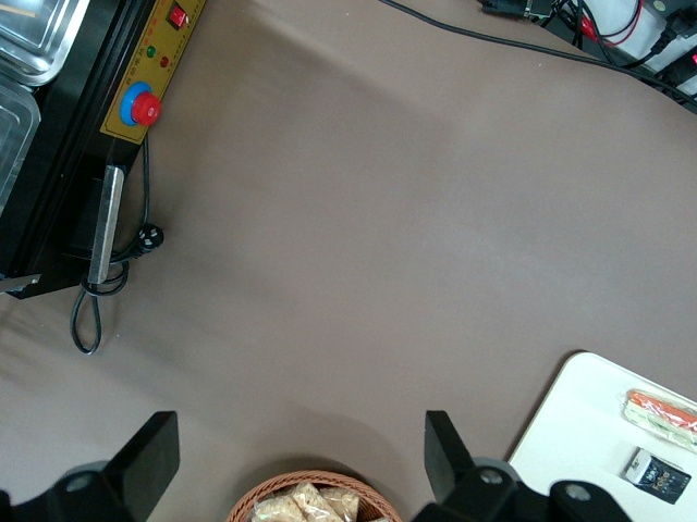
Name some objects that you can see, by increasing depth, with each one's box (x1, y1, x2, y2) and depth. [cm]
- orange wrapped snack: [624, 389, 697, 452], 59.5 cm
- white tray: [510, 353, 697, 522], 61.7 cm

